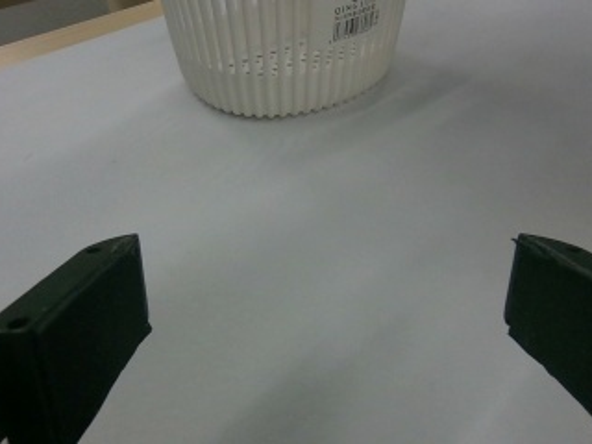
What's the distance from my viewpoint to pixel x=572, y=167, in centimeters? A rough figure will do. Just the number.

22

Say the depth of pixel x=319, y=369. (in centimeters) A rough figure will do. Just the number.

15

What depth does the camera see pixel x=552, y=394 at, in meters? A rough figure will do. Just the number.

0.14

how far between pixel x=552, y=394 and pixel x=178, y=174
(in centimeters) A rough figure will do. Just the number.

20

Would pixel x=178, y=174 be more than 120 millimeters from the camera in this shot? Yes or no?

yes

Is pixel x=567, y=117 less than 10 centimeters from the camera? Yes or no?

no

